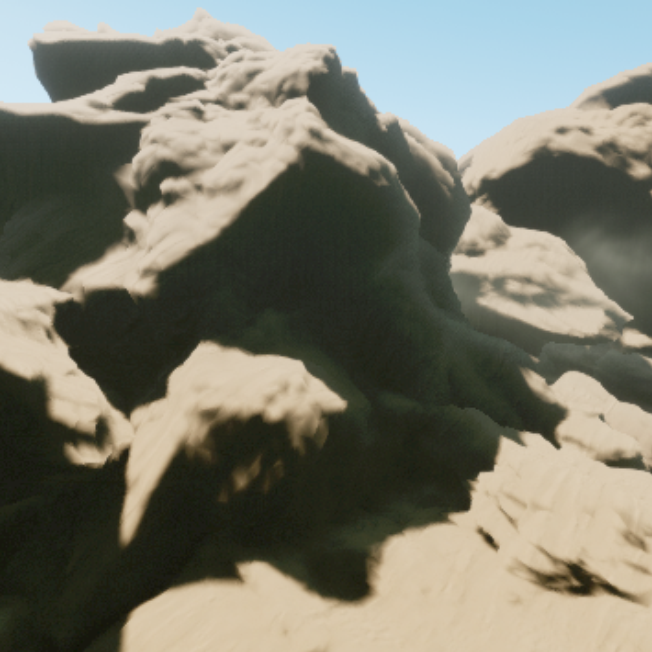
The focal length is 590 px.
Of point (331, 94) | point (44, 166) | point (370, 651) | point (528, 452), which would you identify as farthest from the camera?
point (331, 94)

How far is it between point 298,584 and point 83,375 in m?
14.7

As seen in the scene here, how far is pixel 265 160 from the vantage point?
4103 cm

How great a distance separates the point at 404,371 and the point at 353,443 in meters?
9.40

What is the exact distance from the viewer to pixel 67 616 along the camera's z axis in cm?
2490

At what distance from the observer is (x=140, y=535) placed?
26.6 meters

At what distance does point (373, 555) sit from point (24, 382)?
16.8 meters

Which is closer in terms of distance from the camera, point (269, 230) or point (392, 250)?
point (269, 230)

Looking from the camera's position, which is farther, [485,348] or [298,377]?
[485,348]

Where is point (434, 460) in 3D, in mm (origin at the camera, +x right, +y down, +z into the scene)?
(6685, 8044, 36108)

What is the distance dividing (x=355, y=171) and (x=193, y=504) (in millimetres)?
26153

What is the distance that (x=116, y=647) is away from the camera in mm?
22913

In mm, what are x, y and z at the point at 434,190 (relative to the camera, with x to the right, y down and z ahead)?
(12358, -15506, 65033)

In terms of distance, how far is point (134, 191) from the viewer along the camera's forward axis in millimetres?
41451

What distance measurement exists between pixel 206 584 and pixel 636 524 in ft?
64.6

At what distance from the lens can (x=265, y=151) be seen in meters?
41.8

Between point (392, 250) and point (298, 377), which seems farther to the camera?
point (392, 250)

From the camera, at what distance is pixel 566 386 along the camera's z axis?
7452cm

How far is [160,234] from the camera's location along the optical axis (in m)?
37.0

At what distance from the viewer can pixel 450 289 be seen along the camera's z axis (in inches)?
2561

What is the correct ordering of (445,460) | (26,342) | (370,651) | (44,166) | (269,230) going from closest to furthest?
(370,651) < (26,342) < (445,460) < (269,230) < (44,166)

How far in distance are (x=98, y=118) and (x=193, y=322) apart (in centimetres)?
2024

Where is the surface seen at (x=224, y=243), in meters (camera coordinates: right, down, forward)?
(-6.39, -5.41, 37.71)
